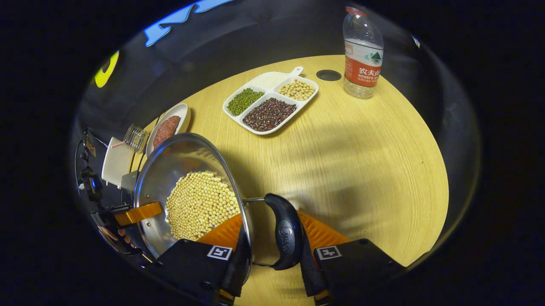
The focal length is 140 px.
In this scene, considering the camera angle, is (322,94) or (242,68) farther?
(242,68)

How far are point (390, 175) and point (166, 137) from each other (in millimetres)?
474

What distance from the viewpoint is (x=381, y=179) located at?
0.126m

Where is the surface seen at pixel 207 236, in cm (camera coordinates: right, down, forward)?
(-5.1, 7.2, 8.1)

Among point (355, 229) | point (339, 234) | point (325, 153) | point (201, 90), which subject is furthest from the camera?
point (201, 90)

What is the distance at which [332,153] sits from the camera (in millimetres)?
162

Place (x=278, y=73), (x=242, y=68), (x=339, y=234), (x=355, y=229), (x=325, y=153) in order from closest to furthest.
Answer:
1. (x=339, y=234)
2. (x=355, y=229)
3. (x=325, y=153)
4. (x=278, y=73)
5. (x=242, y=68)

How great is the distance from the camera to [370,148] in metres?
0.146

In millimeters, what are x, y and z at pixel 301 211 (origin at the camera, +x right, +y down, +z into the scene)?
(32, 72, 143)

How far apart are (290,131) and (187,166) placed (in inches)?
7.39

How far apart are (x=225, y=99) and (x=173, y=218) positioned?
0.328 metres

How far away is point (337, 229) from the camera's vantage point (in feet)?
0.394

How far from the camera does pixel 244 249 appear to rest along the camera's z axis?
7.3 cm

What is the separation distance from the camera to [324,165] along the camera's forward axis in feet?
0.520

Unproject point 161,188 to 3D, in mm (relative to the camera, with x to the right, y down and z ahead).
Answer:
(-229, 76, 202)

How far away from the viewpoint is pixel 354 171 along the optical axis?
0.142 m

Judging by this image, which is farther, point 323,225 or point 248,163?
point 248,163

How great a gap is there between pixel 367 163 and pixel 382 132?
0.206ft

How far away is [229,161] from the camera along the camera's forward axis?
0.678ft

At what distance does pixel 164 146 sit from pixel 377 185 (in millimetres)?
316

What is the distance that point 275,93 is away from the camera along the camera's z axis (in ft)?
0.726

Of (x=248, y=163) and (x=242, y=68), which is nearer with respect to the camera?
(x=248, y=163)

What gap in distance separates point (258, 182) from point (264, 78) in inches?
10.16
